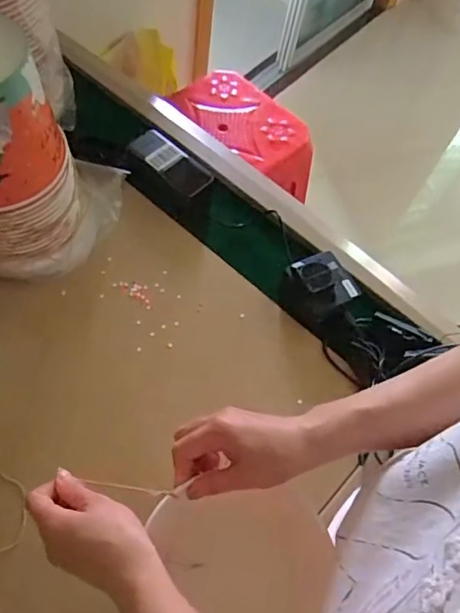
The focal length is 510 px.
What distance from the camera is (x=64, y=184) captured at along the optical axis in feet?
1.947

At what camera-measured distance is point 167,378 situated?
0.621m

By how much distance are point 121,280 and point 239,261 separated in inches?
6.42

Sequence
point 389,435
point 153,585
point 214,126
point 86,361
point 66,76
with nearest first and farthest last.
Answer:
point 153,585
point 389,435
point 86,361
point 66,76
point 214,126

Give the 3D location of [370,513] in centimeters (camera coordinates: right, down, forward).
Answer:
(10.1, 15.3, 37.7)

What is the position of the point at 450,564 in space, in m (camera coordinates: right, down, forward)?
(0.112, 0.134, 0.267)

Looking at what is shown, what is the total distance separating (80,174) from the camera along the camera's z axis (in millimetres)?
697

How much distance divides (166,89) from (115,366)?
860mm

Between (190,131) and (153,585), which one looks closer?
(153,585)

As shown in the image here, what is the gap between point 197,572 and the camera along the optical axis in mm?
491

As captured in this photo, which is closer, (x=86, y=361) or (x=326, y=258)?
(x=86, y=361)

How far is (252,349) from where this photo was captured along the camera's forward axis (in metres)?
0.641

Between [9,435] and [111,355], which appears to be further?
[111,355]

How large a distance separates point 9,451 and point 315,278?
0.419 meters

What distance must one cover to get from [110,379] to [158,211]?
254mm

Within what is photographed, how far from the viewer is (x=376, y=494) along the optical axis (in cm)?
38.4

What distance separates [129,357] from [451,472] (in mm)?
398

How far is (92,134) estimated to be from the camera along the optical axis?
31.21 inches

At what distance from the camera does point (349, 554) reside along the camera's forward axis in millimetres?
375

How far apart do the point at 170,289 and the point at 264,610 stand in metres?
0.385

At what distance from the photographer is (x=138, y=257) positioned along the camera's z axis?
26.74 inches

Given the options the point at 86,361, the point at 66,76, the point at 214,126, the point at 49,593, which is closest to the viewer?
the point at 49,593

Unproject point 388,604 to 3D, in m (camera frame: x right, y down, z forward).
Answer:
(0.092, 0.177, 0.302)
